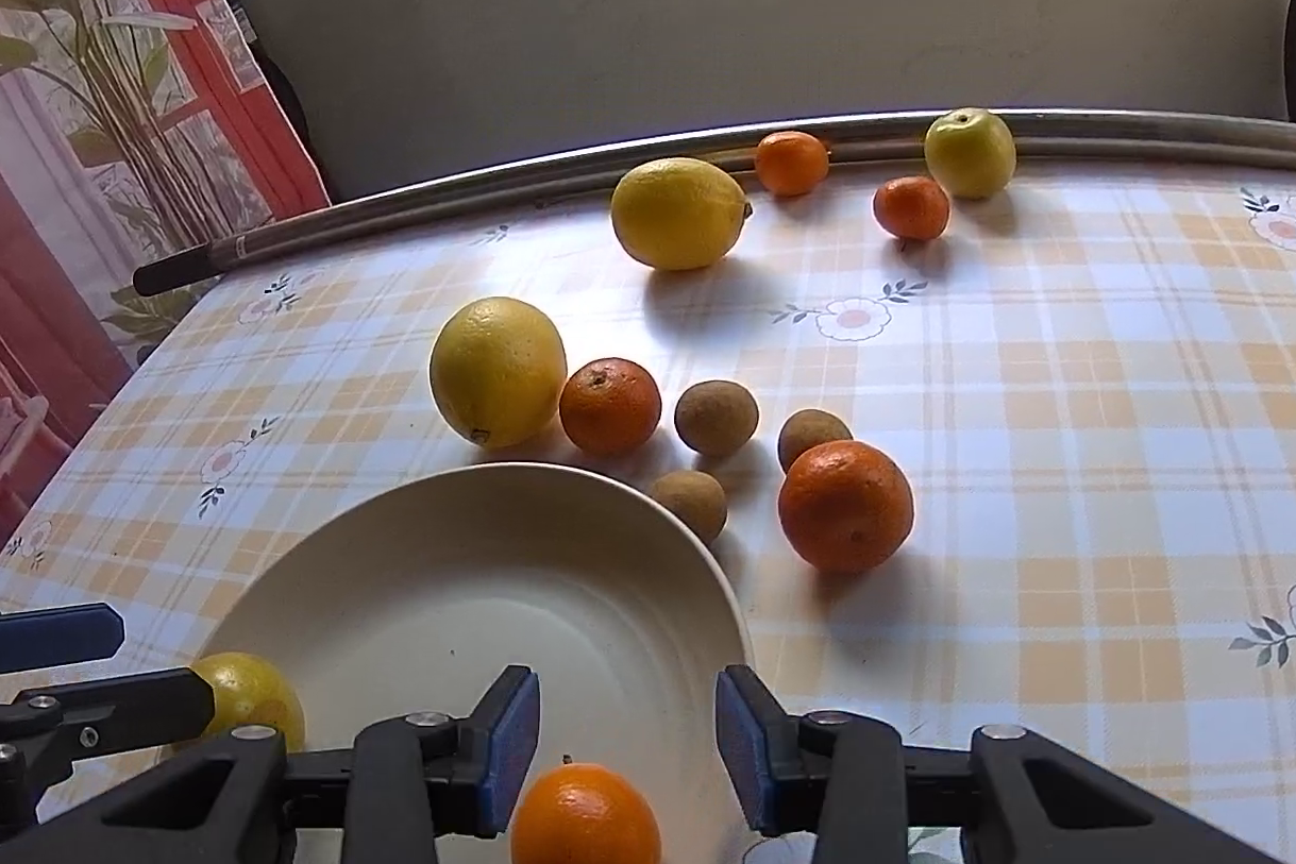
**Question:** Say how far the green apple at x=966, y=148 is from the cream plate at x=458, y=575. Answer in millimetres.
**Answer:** 302 millimetres

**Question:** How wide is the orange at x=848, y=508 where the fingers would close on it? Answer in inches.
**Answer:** 1.5 inches

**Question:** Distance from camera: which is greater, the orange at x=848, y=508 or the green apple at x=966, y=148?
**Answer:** the green apple

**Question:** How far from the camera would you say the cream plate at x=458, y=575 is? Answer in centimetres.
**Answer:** 27.2 centimetres

